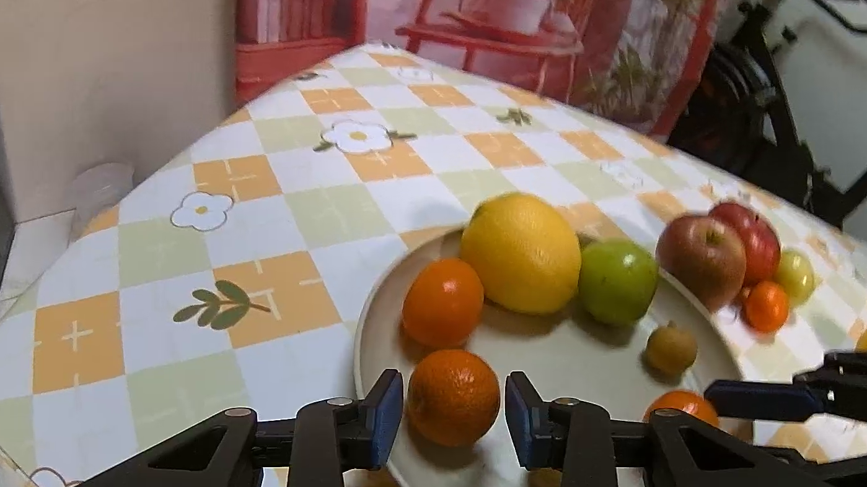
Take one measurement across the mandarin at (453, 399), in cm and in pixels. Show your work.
Actual size ≈ 3.4 cm
Opposite edges: (453, 349), (453, 447)
Size in the image = 447 - 349 = 98 px
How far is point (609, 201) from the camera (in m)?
0.364
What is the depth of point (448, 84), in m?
0.476
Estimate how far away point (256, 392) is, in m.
0.184
